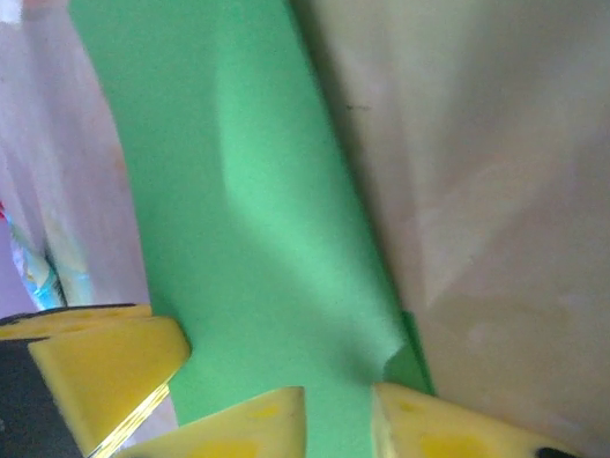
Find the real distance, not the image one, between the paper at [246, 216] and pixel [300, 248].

1.9cm

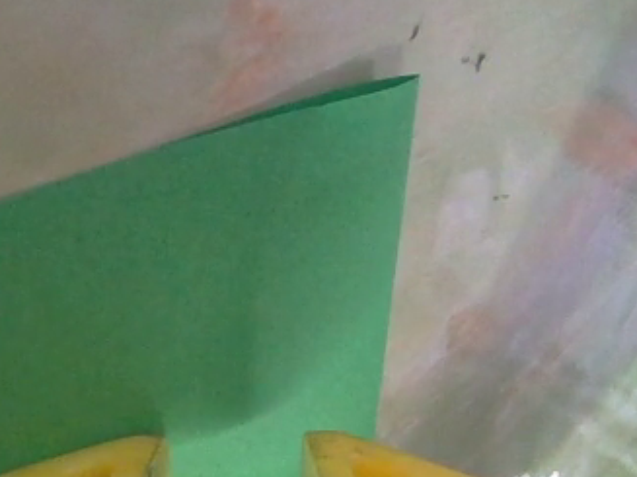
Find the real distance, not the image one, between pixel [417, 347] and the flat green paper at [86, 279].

7.1cm

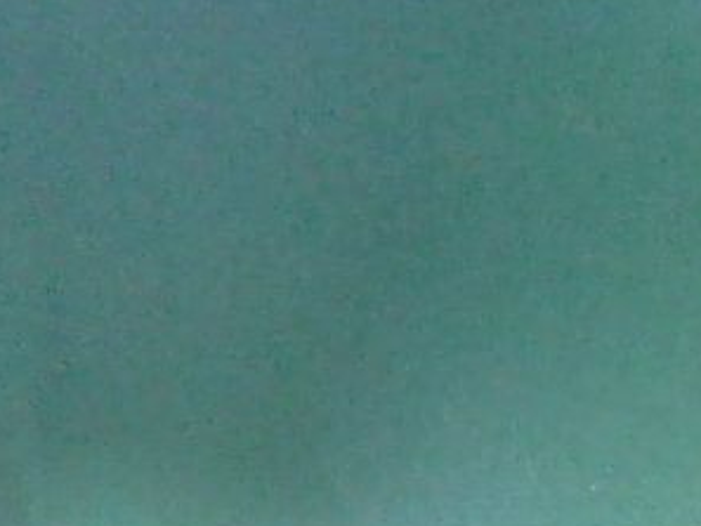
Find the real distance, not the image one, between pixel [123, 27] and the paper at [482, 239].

2.9cm

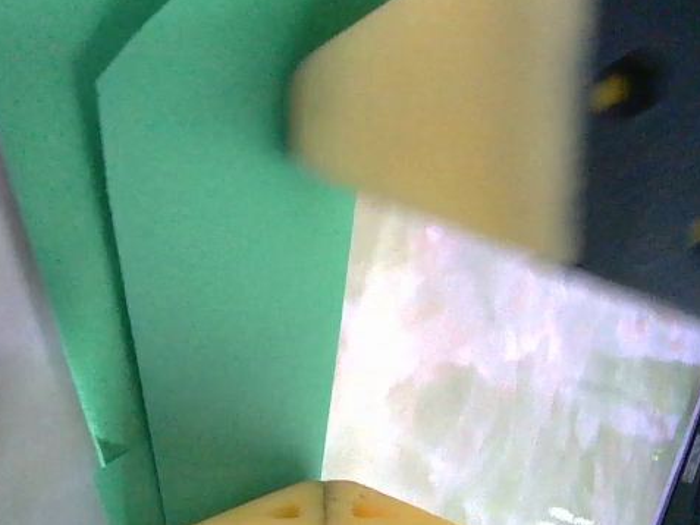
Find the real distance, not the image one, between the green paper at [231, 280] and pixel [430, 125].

3.3cm

